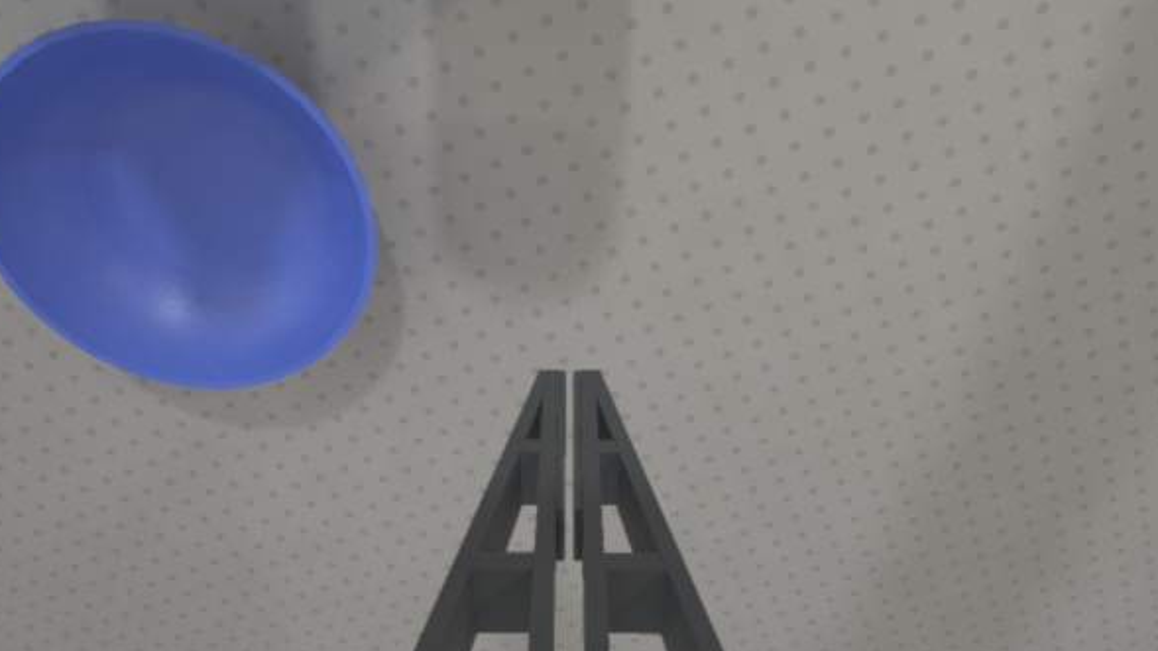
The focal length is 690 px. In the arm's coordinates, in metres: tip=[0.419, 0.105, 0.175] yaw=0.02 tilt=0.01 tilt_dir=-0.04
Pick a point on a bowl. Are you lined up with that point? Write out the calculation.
Bowl: at (168, 203)
Spot straight below the gripper: (564, 116)
Error right in the image ≈ -0.151 m
Error up in the image ≈ -0.032 m
Image right, in the arm's axes = (cos(yaw), sin(yaw)) = (cos(0.02), sin(0.02)) = (1.000, 0.020)
Image up, in the arm's axes = (-sin(yaw), cos(yaw)) = (-0.020, 1.000)
Move = error right × image right + error up × image up = -0.151 × (1.000, 0.020) + (-0.032) × (-0.020, 1.000) = (-0.150, -0.035) m
Goal = tip + move = (0.419, 0.105) + (-0.150, -0.035) = (0.269, 0.070) m
Length of the move = √((-0.150)² + (-0.035)²) = 0.154 m
Lined up (within 0.02 m)? 0.154 ≥ 0.02, so no
